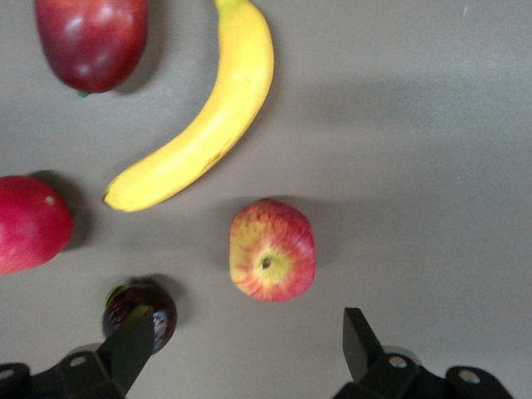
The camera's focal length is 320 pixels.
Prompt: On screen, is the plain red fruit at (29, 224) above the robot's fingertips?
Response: Yes.

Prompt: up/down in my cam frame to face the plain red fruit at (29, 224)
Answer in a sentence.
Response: Shift up, then it points at the plain red fruit at (29, 224).

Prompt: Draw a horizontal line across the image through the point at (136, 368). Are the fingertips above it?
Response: Yes.

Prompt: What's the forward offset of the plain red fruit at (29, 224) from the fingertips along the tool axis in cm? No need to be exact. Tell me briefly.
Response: 7 cm in the pointing direction.

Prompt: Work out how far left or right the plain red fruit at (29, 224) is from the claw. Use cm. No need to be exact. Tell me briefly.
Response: About 16 cm left, I think.

